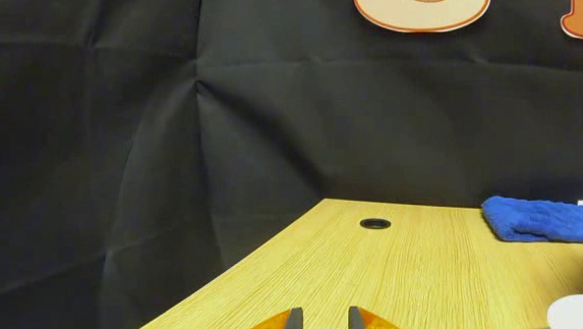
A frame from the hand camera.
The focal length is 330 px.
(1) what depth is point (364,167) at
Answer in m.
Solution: 0.672 m
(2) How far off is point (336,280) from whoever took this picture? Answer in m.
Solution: 0.355 m
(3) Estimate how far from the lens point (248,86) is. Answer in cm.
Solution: 68.5 cm
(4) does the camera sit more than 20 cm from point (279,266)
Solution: yes
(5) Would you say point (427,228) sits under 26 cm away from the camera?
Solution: no
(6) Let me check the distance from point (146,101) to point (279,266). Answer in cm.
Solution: 40.2 cm
